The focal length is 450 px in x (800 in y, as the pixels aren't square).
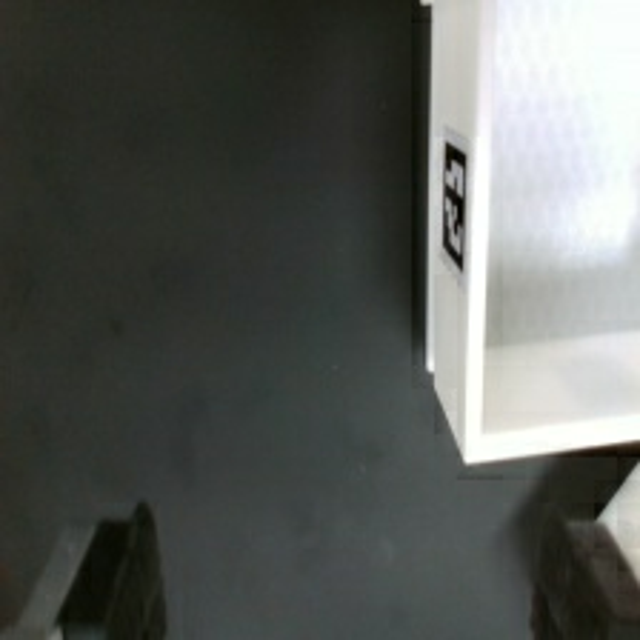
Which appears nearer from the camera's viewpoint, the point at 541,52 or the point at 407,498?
the point at 541,52

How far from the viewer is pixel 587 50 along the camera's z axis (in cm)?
15.8

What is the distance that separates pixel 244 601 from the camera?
0.193m

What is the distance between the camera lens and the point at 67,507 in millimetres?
180

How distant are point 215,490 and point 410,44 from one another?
12.1 centimetres

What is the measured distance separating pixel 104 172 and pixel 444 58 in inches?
4.61

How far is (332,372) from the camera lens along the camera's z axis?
177 mm

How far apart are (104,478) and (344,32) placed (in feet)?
0.436

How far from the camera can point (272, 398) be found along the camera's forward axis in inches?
6.99

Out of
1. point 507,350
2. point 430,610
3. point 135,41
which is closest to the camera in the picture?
point 135,41

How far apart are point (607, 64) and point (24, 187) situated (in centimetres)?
20.5

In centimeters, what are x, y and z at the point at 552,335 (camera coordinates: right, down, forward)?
(8.9, 0.5, 17.6)

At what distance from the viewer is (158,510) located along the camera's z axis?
7.21 inches

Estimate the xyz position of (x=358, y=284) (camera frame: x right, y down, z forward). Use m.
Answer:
(0.013, -0.007, 0.171)

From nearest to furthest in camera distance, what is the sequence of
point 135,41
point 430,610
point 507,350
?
1. point 135,41
2. point 507,350
3. point 430,610

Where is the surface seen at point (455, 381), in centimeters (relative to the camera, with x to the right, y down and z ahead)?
(4.2, 1.2, 14.6)

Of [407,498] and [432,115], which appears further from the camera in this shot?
[407,498]

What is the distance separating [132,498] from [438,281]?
12.9 cm

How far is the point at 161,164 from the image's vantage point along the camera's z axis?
0.159m

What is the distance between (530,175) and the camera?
0.541ft

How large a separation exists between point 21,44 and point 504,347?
18.2cm

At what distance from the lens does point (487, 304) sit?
172 millimetres
